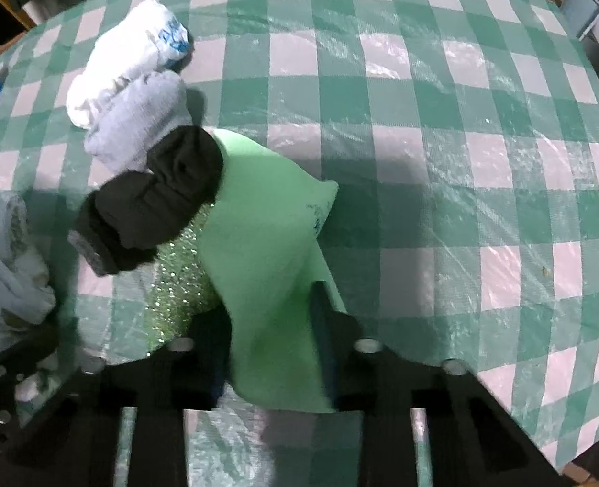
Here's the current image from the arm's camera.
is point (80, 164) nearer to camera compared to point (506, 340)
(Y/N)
N
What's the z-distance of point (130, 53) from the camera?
0.123 metres
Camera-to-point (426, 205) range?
0.146 metres
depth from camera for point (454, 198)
0.145 metres
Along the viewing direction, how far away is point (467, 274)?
0.140 metres
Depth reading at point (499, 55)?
0.143 metres
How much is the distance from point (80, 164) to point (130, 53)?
0.082 metres
